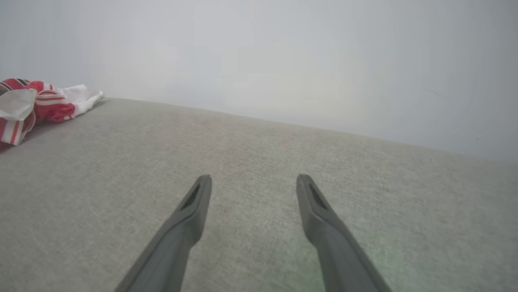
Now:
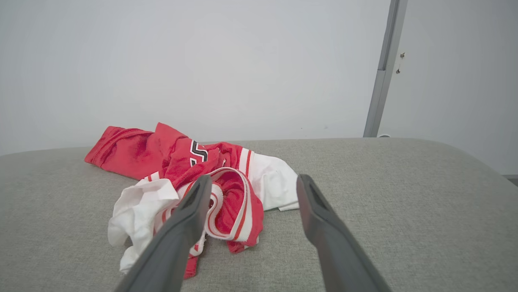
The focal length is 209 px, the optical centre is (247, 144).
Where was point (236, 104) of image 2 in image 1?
[374, 83]
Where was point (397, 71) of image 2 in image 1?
out of view
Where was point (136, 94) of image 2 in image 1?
[233, 45]
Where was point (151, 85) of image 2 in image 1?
[254, 35]
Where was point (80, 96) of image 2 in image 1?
[168, 39]
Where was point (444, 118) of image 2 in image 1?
out of view
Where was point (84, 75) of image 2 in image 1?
[177, 11]
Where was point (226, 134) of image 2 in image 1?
[340, 125]
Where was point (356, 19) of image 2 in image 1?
out of view
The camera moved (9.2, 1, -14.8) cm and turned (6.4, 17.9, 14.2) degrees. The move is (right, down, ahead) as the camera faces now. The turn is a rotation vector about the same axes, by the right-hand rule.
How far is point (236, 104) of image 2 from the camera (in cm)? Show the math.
Same point in image 1: (374, 83)
Lens distortion: small
Without the rotation = (374, 83) rotated by (-6.4, -17.9, -14.2) degrees = (282, 95)
Shift in x = 282 − 236 = 46 px
Pixels from centre = 282 − 247 = 35 px
Depth = (focal length × move right − pixels from centre × move ahead) ÷ shift = (209 × 9.2 − 35 × (-14.8)) ÷ 46 = (1922.8 − (-518)) ÷ 46 = 2440.8 ÷ 46 = 53.1 cm
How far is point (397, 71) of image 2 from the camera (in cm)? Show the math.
Same point in image 1: out of view, so can't triangulate
Depth ≈ 51.8 cm
